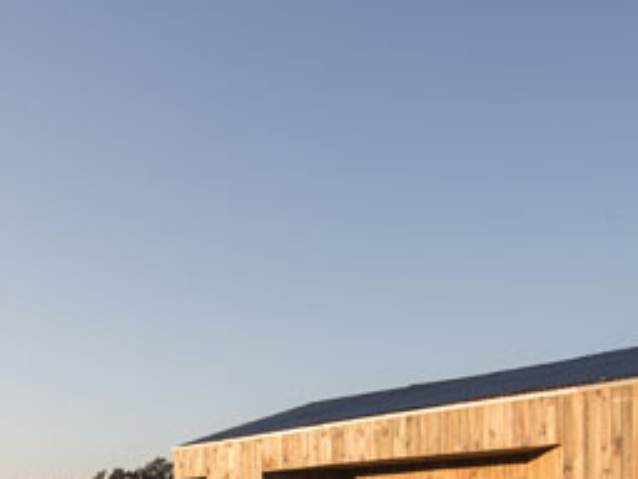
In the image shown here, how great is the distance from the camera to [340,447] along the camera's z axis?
10678 millimetres

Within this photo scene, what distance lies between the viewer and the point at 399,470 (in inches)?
433

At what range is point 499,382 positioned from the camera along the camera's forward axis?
11278 mm

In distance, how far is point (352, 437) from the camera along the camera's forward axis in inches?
416

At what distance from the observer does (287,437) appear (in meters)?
11.4

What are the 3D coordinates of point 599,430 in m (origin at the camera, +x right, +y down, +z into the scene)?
(2.29, 1.61, 8.42)

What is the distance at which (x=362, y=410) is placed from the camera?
11863 millimetres

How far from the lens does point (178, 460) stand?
43.5ft

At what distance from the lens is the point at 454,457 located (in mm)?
10142

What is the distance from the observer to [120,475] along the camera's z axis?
27453 millimetres
